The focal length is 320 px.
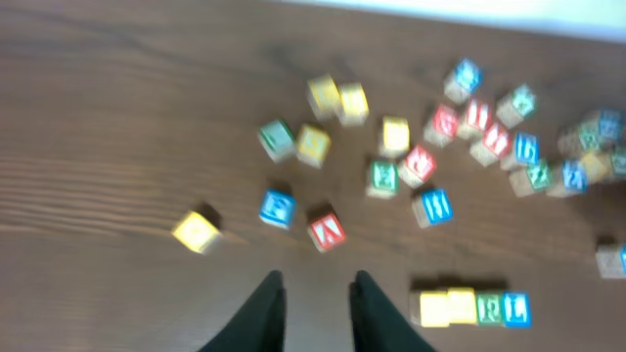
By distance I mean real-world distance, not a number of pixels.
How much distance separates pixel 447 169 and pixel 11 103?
53.3cm

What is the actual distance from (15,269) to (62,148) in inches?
5.30

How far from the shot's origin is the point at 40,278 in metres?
0.322

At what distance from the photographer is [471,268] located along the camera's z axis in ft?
1.223

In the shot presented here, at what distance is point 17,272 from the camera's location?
1.055ft

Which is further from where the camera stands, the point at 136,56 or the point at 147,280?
the point at 136,56

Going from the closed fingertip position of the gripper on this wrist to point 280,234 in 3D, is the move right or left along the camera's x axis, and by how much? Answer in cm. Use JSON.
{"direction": "left", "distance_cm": 3.9}

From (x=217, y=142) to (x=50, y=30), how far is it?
0.265 metres

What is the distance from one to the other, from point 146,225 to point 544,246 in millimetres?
473

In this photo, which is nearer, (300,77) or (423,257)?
(423,257)

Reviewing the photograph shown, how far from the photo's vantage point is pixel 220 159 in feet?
1.238

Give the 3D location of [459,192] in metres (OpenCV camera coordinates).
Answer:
(0.181, 0.020, 0.398)

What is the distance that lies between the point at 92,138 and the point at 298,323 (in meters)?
0.317

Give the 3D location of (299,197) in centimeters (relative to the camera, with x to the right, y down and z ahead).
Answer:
(-1.8, 2.4, 37.5)

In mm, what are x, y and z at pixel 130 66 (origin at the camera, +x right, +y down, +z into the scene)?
(-234, -140, 400)

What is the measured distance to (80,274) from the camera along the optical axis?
32.7 centimetres

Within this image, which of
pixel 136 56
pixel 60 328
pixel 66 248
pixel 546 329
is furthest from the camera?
pixel 136 56

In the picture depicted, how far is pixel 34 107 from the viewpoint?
0.372m

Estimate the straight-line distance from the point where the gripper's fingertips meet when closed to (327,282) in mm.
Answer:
269

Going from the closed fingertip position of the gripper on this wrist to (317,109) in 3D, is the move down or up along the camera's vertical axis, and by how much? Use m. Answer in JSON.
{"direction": "up", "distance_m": 0.116}

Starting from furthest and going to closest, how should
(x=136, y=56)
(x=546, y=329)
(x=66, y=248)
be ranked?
(x=136, y=56) > (x=546, y=329) > (x=66, y=248)

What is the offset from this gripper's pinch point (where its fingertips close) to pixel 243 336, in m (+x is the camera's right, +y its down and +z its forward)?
(-0.013, -0.002, -0.034)

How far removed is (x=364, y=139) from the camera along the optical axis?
1.328 ft

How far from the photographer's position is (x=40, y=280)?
0.322m

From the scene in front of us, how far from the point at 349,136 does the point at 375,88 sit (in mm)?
81

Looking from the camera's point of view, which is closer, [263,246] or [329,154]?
[263,246]

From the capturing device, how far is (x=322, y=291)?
13.69 inches
